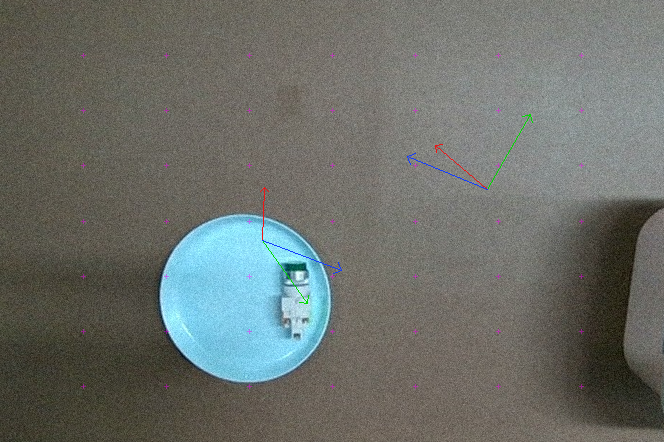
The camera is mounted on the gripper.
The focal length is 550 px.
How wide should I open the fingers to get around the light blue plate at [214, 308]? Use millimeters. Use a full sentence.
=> Side to side, the width of the light blue plate at [214, 308] is about 186mm.
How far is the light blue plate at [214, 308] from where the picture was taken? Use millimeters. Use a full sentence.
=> The camera is separated from the light blue plate at [214, 308] by 612mm.
